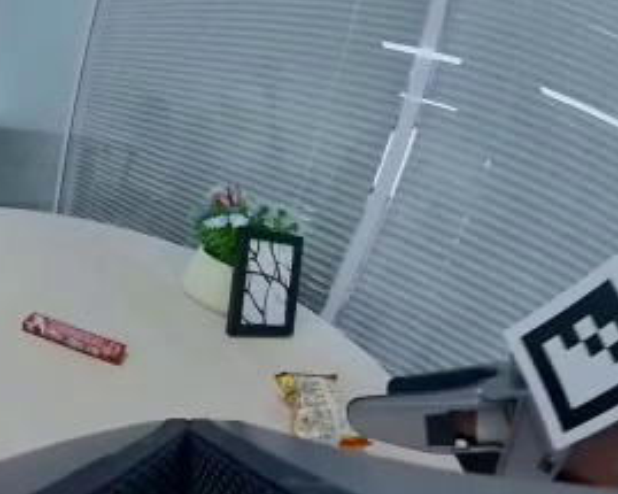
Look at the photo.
How far is the packet located at (313,405) from where the picture was taken? Roughly is fine.
Answer: Roughly 34 centimetres
How far is the bar located at (74,336) from where the picture was taken? Roughly is fine.
Answer: Roughly 29 centimetres
How far is the spot at pixel (398,341) from where the picture was taken? Roughly is fine.
Answer: Roughly 75 centimetres
How far is the spot at pixel (364,251) from where the picture was taken? Roughly is fine.
Answer: Roughly 75 centimetres
How far is the spot at pixel (256,322) from where the picture was taken? Roughly is fine.
Answer: Roughly 49 centimetres
How far is the spot at pixel (12,384) from where the picture was taken? Roughly is fine.
Answer: Roughly 21 centimetres
